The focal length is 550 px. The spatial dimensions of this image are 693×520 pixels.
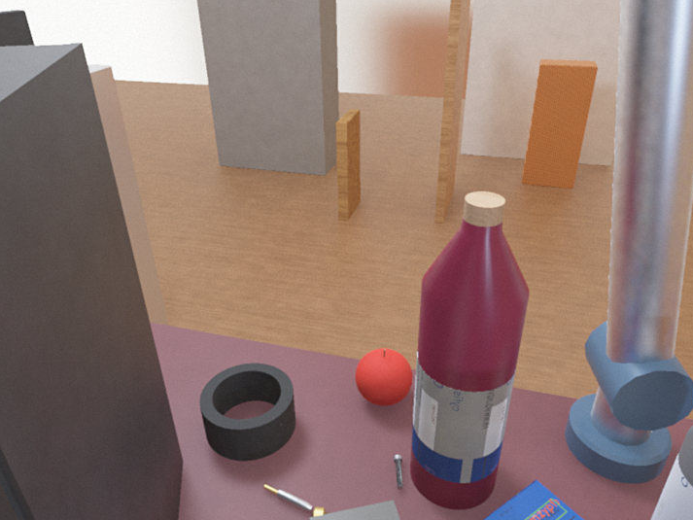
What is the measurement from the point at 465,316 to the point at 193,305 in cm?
178.9

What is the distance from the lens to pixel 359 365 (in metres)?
0.654

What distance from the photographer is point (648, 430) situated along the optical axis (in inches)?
20.99

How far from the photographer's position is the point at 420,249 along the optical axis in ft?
7.975

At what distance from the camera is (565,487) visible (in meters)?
0.562

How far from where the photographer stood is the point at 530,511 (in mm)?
506

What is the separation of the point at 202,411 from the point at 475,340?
317 mm

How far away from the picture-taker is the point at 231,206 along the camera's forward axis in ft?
9.346

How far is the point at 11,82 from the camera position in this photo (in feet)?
0.919

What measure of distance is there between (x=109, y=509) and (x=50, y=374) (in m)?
0.116

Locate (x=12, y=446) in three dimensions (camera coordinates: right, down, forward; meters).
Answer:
(-0.133, 0.074, 0.222)

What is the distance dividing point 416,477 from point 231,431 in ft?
0.638

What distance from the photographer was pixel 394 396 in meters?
0.633

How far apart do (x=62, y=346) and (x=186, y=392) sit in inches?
16.64

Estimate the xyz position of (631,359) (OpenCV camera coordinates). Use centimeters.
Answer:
(26.4, 9.2, 51.3)

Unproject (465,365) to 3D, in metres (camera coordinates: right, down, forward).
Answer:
(0.097, 0.086, 0.451)

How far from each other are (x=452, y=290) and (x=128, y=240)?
0.872 ft

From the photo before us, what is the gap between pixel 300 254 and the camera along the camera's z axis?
7.906 feet
